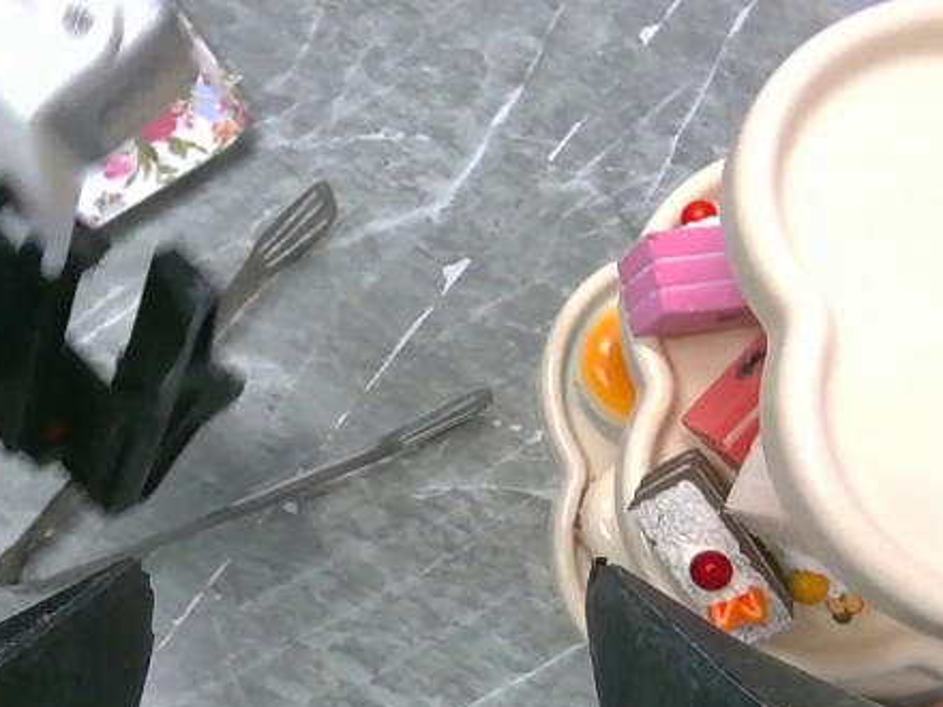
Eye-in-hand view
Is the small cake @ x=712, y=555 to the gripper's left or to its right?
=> Right
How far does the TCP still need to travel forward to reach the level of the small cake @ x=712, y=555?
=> 8.0 cm
